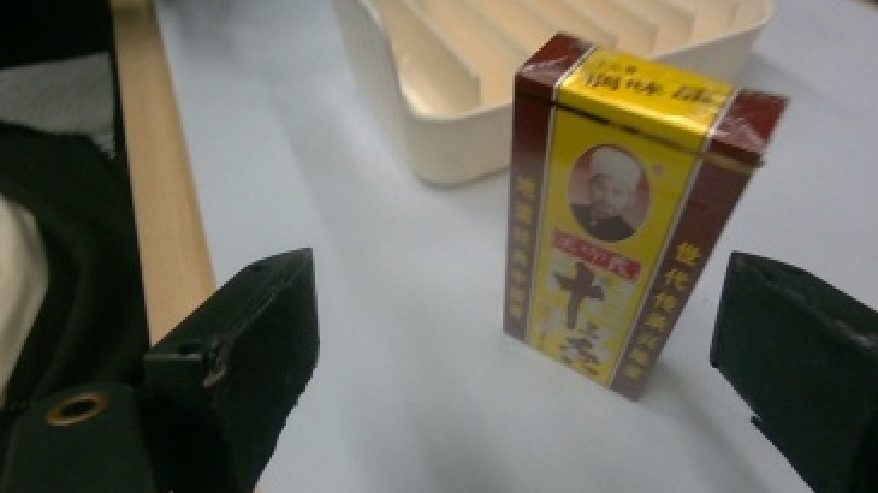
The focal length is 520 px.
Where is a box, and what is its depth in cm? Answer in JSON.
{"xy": [643, 135], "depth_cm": 11.9}
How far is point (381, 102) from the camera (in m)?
0.274
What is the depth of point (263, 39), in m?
0.385
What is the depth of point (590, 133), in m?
0.127
